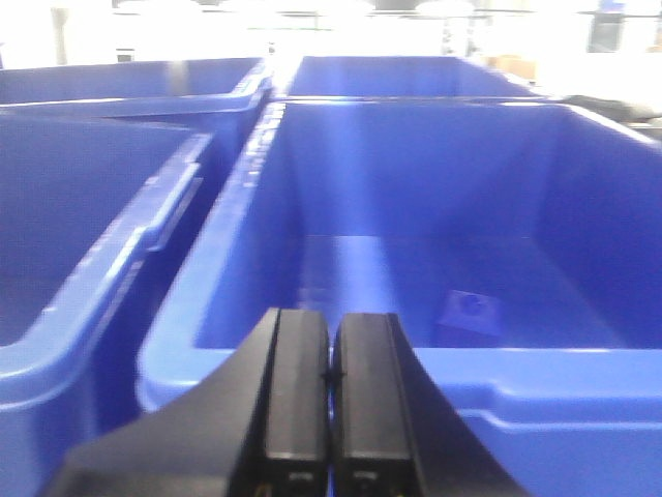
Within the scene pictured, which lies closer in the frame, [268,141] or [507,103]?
[268,141]

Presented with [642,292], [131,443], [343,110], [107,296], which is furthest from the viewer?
[343,110]

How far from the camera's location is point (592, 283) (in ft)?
1.65

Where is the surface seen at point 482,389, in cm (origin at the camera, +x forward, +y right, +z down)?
(16.7, 5.2, 5.3)

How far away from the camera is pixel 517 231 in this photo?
63.2 centimetres

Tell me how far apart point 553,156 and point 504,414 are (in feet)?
1.61

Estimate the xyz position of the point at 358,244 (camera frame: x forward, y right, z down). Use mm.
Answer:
(620, 45, 23)

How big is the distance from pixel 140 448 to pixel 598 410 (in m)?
0.15

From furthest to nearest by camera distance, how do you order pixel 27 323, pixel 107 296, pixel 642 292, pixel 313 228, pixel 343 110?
pixel 313 228
pixel 343 110
pixel 27 323
pixel 642 292
pixel 107 296

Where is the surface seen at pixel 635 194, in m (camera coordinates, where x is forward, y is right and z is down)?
(0.443, 0.269, -0.027)

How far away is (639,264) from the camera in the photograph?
1.419ft

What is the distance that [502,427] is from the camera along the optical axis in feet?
0.55

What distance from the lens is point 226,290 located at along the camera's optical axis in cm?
23.9

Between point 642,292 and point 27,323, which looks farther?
point 27,323

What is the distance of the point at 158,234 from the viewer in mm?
286

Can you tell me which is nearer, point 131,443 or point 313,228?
point 131,443

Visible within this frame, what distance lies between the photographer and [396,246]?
61.5cm

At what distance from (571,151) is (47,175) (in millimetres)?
534

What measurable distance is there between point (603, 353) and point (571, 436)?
0.03 meters

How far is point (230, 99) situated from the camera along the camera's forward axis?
48.9 cm

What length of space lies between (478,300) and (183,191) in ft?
0.73

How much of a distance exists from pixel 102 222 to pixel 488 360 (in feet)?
1.43

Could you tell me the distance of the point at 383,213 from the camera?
24.79 inches
